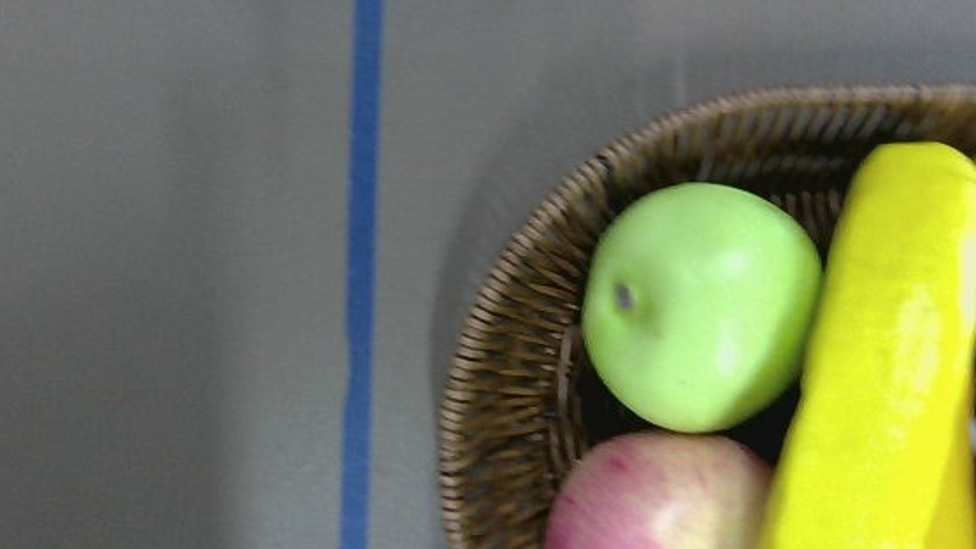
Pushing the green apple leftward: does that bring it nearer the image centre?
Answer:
Yes
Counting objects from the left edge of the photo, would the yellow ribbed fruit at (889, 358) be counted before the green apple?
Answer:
No
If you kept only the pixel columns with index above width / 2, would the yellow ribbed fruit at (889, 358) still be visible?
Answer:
Yes
